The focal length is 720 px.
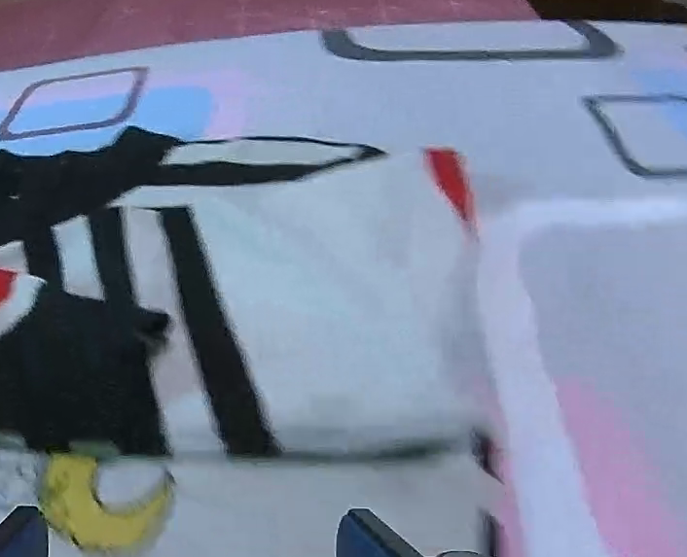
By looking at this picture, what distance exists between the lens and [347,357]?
0.268m

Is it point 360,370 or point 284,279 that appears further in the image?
point 284,279

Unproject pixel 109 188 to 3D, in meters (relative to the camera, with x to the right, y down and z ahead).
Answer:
(-0.127, -0.051, 0.385)

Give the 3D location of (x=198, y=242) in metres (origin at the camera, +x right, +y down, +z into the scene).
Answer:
(-0.067, -0.017, 0.332)

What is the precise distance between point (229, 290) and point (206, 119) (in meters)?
0.200

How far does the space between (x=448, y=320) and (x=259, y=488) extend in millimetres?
103

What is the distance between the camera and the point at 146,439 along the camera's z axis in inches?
9.32

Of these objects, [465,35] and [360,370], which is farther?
[465,35]

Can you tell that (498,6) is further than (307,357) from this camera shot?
Yes

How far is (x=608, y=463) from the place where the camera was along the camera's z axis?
24.1 centimetres

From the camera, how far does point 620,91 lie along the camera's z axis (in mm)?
491

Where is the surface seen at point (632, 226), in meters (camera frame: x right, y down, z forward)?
(0.151, -0.029, 0.358)

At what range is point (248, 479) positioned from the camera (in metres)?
0.227

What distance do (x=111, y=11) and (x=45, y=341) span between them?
1.483m

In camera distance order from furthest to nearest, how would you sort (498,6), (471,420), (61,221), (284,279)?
(498,6)
(61,221)
(284,279)
(471,420)

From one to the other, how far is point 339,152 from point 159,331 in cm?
16.8

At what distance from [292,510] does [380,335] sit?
83mm

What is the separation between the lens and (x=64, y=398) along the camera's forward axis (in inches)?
9.80

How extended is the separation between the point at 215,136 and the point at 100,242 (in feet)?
0.454

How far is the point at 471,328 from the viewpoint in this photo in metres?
0.283

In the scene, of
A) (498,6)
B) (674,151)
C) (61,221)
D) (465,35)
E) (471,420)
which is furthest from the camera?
(498,6)

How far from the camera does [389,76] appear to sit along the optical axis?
0.508 meters

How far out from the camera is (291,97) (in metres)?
0.484
